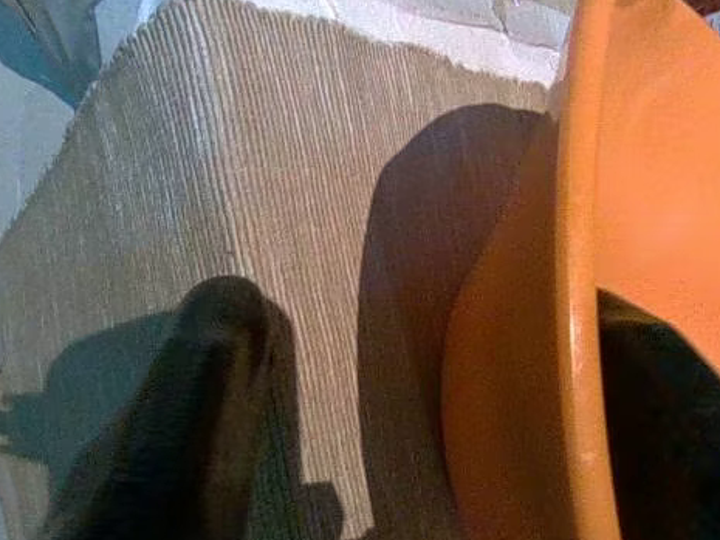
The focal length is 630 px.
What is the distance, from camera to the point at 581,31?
0.084 meters

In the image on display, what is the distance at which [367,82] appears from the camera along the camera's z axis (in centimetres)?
12.7

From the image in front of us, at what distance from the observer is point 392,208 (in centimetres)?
12.5

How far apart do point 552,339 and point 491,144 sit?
99 mm

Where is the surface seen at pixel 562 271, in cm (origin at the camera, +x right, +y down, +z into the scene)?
(2.2, 0.0, 6.8)

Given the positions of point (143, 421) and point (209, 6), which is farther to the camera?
point (209, 6)

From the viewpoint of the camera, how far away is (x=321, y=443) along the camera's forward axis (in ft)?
0.334

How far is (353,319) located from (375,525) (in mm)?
35

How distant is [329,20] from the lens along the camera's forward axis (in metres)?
0.122

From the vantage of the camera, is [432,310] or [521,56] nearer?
[432,310]

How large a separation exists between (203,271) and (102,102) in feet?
0.157

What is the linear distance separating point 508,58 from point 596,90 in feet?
0.354

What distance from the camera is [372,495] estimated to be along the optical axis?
10.7cm

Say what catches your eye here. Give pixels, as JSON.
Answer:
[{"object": "bowl", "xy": [655, 248]}]

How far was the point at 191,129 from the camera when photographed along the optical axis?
0.104 metres

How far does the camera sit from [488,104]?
0.162 m

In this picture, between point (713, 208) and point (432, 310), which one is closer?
point (432, 310)

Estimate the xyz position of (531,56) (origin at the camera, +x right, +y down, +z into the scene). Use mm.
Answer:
(52, -65, 191)
